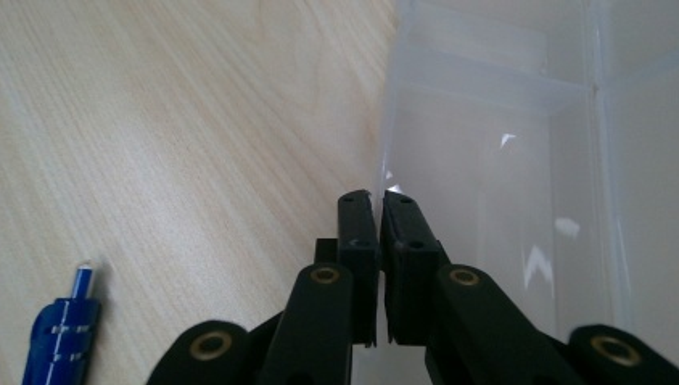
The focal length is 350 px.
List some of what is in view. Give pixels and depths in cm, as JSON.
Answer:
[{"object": "blue pen", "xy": [58, 339], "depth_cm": 10.4}]

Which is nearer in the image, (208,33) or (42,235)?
(42,235)

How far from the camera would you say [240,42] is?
146mm

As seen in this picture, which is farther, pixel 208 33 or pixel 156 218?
pixel 208 33

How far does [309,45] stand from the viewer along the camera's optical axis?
0.486 ft

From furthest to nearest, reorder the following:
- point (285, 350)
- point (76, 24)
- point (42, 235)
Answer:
point (76, 24), point (42, 235), point (285, 350)

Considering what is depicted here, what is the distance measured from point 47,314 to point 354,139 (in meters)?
0.116

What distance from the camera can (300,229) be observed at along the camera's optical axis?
0.419ft

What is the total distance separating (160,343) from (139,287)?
0.066 ft

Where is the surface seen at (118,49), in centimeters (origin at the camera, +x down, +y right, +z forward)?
(-5.8, -8.9, 14.0)

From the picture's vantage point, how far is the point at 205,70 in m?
0.141

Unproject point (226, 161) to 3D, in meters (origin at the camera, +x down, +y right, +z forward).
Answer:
(-0.012, -0.043, 0.132)

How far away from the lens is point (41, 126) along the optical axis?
129 mm

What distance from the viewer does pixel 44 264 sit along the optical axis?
117 mm

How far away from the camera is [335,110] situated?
0.141 m

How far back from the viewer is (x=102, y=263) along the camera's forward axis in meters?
0.119

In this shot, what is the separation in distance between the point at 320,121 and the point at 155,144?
6.4cm

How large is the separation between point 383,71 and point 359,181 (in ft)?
0.164
